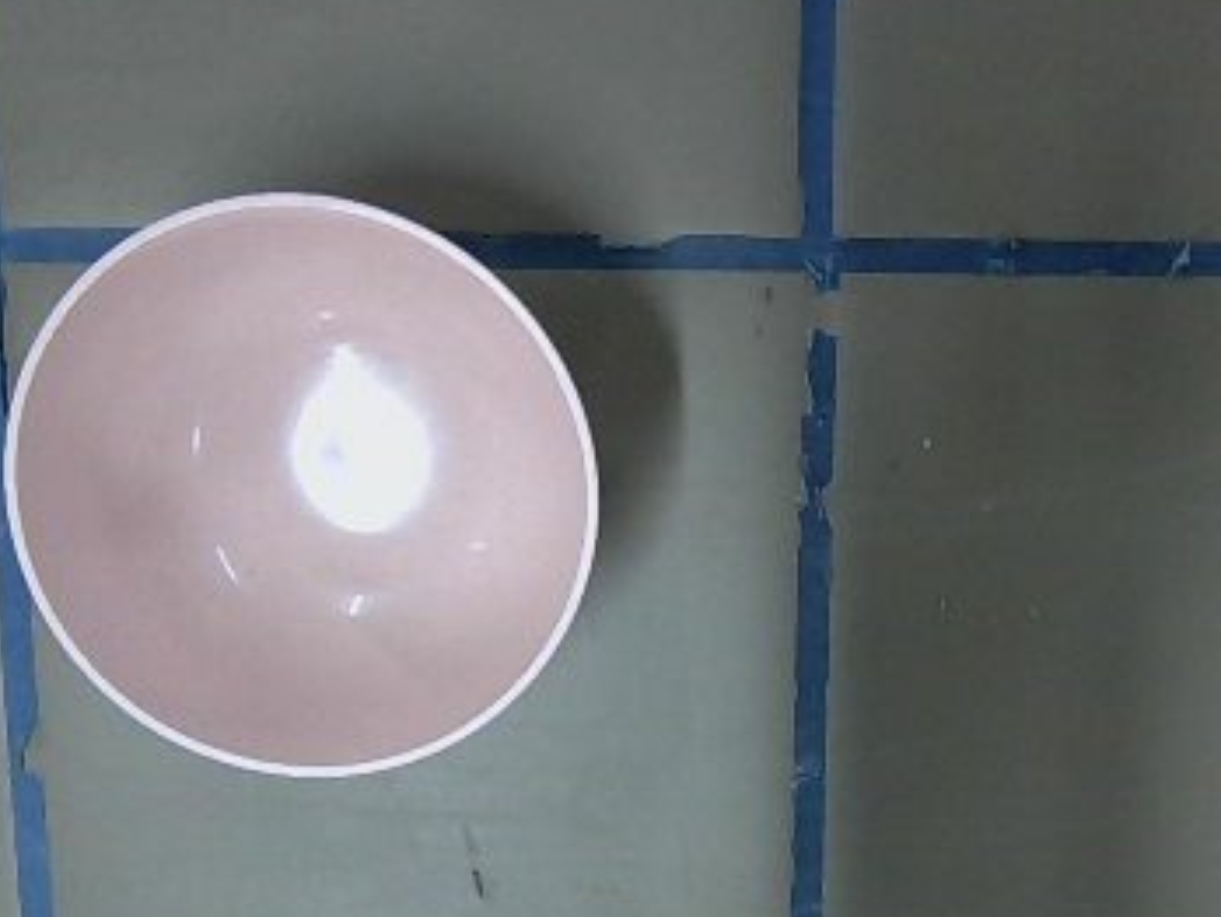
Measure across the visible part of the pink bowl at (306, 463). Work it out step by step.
Real size ≈ 15.0 cm
Opposite edges: (31, 351), (569, 620)
Apparent size = √((569 − 31)² + (620 − 351)²) = 602 px
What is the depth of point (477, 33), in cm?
45.4
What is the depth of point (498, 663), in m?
0.434
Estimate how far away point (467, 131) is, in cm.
46.0
